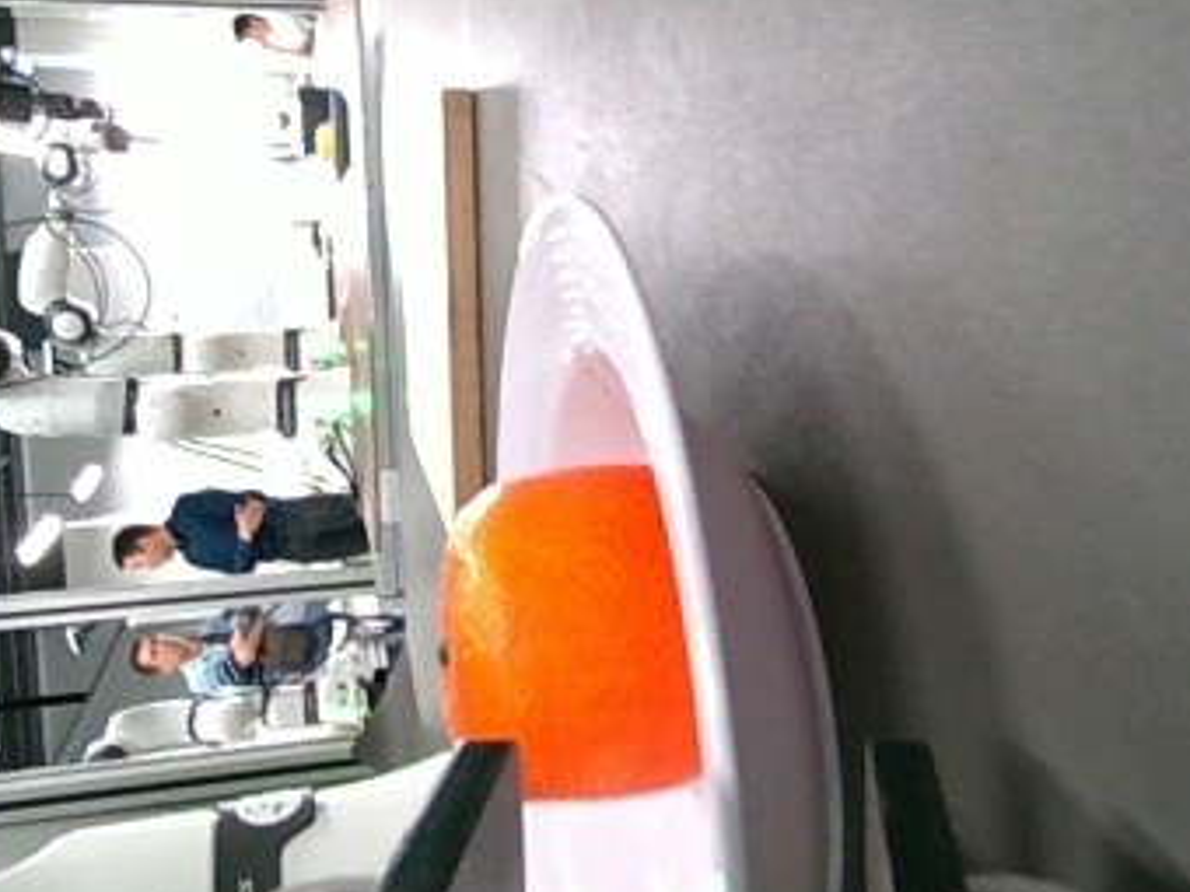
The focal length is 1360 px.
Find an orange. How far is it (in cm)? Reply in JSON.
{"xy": [565, 617], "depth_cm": 21.9}
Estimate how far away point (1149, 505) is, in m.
0.141
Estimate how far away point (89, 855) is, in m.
0.734
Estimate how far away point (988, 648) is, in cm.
17.6
